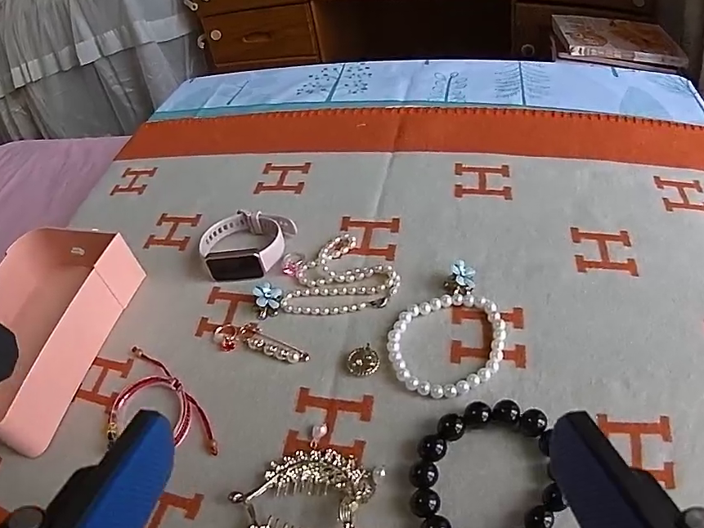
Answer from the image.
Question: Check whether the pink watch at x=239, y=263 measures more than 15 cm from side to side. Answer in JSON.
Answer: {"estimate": false}

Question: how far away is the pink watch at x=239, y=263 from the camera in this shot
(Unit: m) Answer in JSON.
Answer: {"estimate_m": 0.350}

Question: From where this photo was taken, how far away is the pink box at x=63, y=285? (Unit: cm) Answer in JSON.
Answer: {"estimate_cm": 38.5}

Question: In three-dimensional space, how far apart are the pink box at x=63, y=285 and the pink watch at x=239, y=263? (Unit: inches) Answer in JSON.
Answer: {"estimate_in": 7.1}

